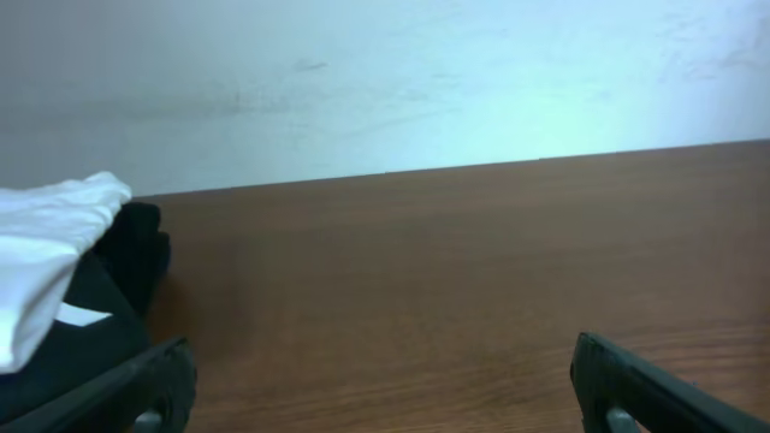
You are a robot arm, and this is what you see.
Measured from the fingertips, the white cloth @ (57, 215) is 32.6 centimetres away.
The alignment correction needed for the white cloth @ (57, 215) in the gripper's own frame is 25.4 centimetres left and 5.8 centimetres down.
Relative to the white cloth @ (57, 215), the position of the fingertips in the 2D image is lower.
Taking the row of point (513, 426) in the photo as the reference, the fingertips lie above it.
